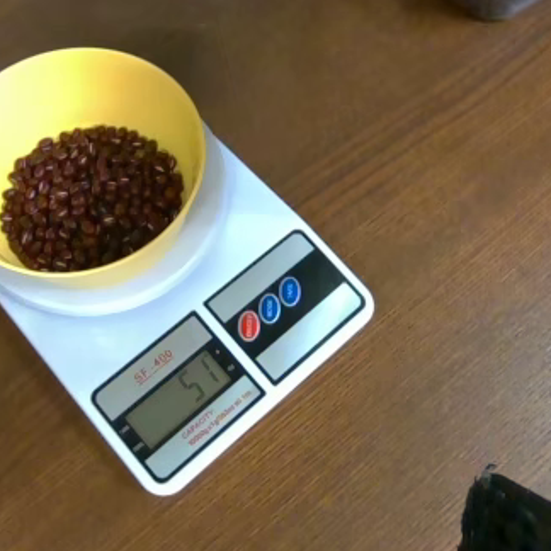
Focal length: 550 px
Prompt: Should you shift left or right to be lined up with the pale yellow bowl near (82, 87)?
Response: Left, as far as I can tell.

Prompt: Is the gripper going to be short of the white scale near (184, 347) even after moving 9 cm in the direction it points? (Y/N)
Response: Y

Prompt: How deep is the pale yellow bowl near (82, 87) relative to the fingertips, in the gripper's pointing direction? Round it.
Response: The pale yellow bowl near (82, 87) is 23 cm ahead.

Prompt: Left or right: which way must the jaws travel to line up with the white scale near (184, 347)?
Response: Looks like left.

